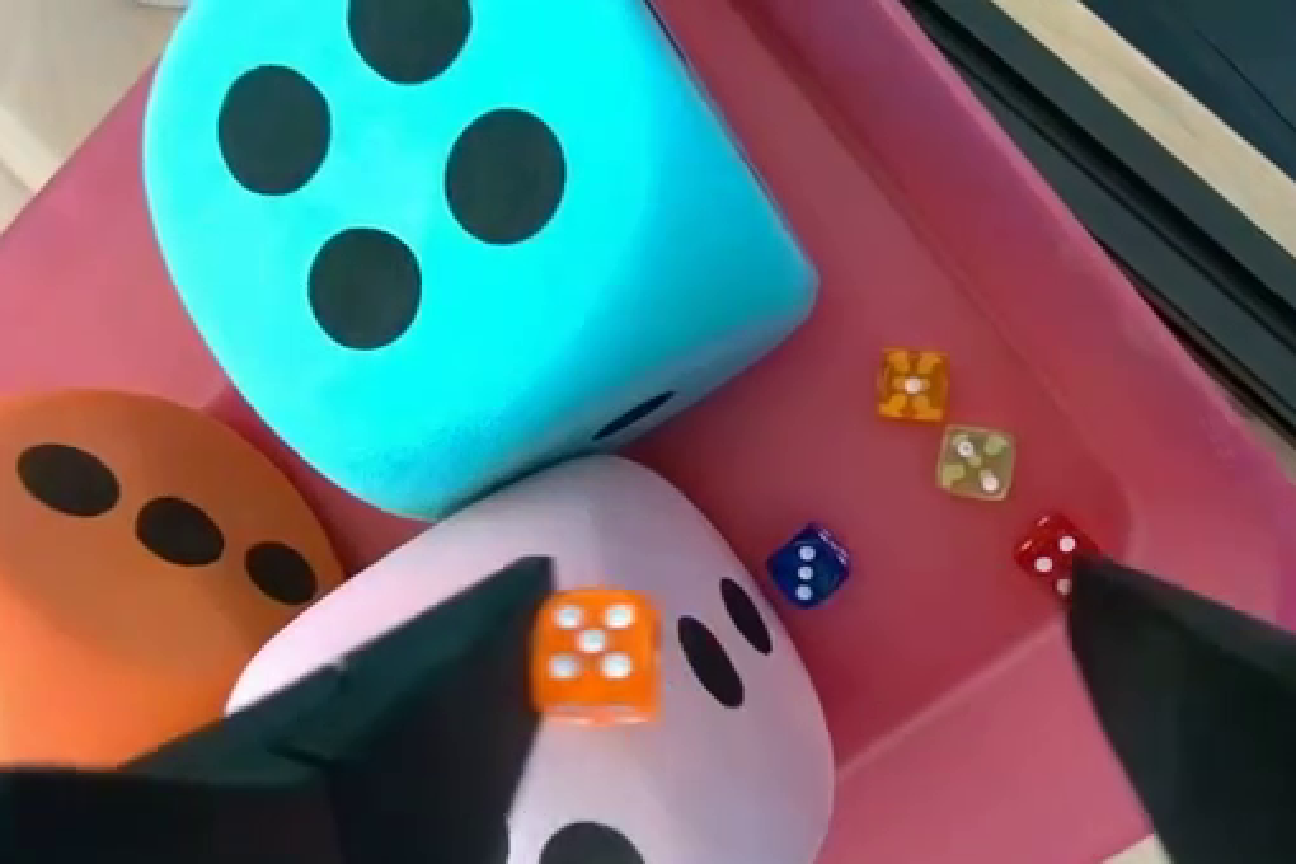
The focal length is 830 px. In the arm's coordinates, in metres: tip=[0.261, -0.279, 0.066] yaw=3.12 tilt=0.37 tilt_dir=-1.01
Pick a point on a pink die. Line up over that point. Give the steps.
Pink die: pixel (672, 761)
Spot straight below the gripper: (862, 520)
Offset right in the picture ≈ -0.022 m
Offset up in the picture ≈ -0.027 m
Picture right, in the arm's axes = (cos(yaw), sin(yaw)) = (cos(3.12), sin(3.12)) = (-1.000, 0.022)
Picture up, in the arm's axes = (-sin(yaw), cos(yaw)) = (-0.022, -1.000)
Move = offset right * picture right + offset up * picture up = -0.022 * (-1.000, 0.022) + (-0.027) * (-0.022, -1.000) = (0.023, 0.027) m
Target = tip + move = (0.261, -0.279) + (0.023, 0.027) = (0.284, -0.252) m
Distance to move = sqrt(0.023^2 + 0.027^2) = 0.035 m
Lined up before moving (within 0.02 m)? 0.035 >= 0.02, so no
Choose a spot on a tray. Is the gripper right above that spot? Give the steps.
Tray: pixel (1053, 331)
Spot straight below the gripper: (862, 520)
Offset right in the picture ≈ 0.038 m
Offset up in the picture ≈ 0.040 m
Picture right, in the arm's axes = (cos(yaw), sin(yaw)) = (cos(3.12), sin(3.12)) = (-1.000, 0.022)
Picture up, in the arm's axes = (-sin(yaw), cos(yaw)) = (-0.022, -1.000)
Move = offset right * picture right + offset up * picture up = 0.038 * (-1.000, 0.022) + 0.040 * (-0.022, -1.000) = (-0.039, -0.039) m
Target = tip + move = (0.261, -0.279) + (-0.039, -0.039) = (0.222, -0.318) m
Distance to move = sqrt((-0.039)^2 + (-0.039)^2) = 0.055 m
Lined up (within 0.02 m)? 0.055 >= 0.02, so no
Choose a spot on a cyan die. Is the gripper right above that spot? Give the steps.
Cyan die: pixel (443, 229)
Spot straight below the gripper: (862, 520)
Offset right in the picture ≈ -0.050 m
Offset up in the picture ≈ 0.048 m
Picture right, in the arm's axes = (cos(yaw), sin(yaw)) = (cos(3.12), sin(3.12)) = (-1.000, 0.022)
Picture up, in the arm's axes = (-sin(yaw), cos(yaw)) = (-0.022, -1.000)
Move = offset right * picture right + offset up * picture up = -0.050 * (-1.000, 0.022) + 0.048 * (-0.022, -1.000) = (0.049, -0.049) m
Target = tip + move = (0.261, -0.279) + (0.049, -0.049) = (0.310, -0.328) m
Distance to move = sqrt(0.049^2 + (-0.049)^2) = 0.069 m
Lined up (within 0.02 m)? 0.069 >= 0.02, so no
